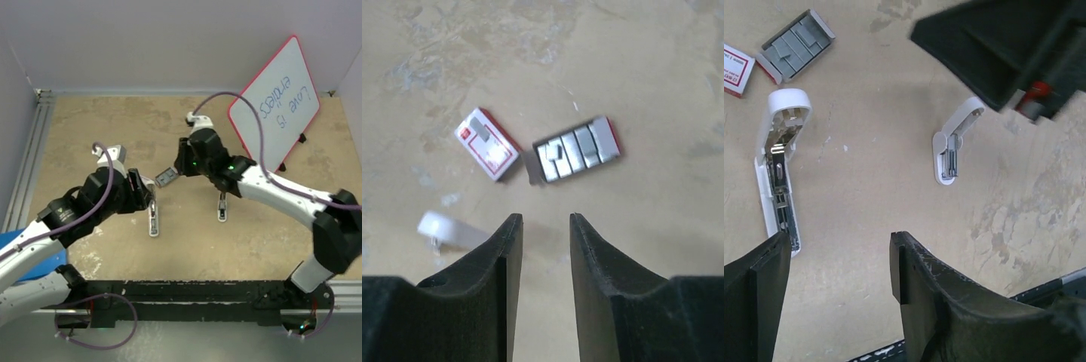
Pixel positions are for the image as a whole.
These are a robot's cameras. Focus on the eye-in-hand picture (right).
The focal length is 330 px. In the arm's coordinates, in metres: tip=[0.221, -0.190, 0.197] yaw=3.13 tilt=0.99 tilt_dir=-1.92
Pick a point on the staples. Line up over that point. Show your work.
Staples: pixel (796, 46)
Where the gripper would land: (768, 222)
Offset right in the image ≈ 0.021 m
Offset up in the image ≈ 0.174 m
Image right, in the arm's axes = (cos(yaw), sin(yaw)) = (cos(3.13), sin(3.13)) = (-1.000, 0.012)
Image up, in the arm's axes = (-sin(yaw), cos(yaw)) = (-0.012, -1.000)
Move = offset right · image right + offset up · image up = 0.021 · (-1.000, 0.012) + 0.174 · (-0.012, -1.000) = (-0.023, -0.174) m
New position = tip + move = (0.221, -0.190) + (-0.023, -0.174) = (0.198, -0.364) m
Length of the move = √((-0.023)² + (-0.174)²) = 0.176 m
Already lined up (within 0.02 m)? 0.176 ≥ 0.02, so no
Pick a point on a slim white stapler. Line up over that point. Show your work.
Slim white stapler: pixel (778, 170)
Where the gripper would land: (768, 222)
Offset right in the image ≈ 0.000 m
Offset up in the image ≈ 0.046 m
Image right, in the arm's axes = (cos(yaw), sin(yaw)) = (cos(3.13), sin(3.13)) = (-1.000, 0.012)
Image up, in the arm's axes = (-sin(yaw), cos(yaw)) = (-0.012, -1.000)
Move = offset right · image right + offset up · image up = 0.000 · (-1.000, 0.012) + 0.046 · (-0.012, -1.000) = (-0.001, -0.046) m
New position = tip + move = (0.221, -0.190) + (-0.001, -0.046) = (0.220, -0.236) m
Length of the move = √((-0.001)² + (-0.046)²) = 0.046 m
Already lined up (within 0.02 m)? 0.046 ≥ 0.02, so no
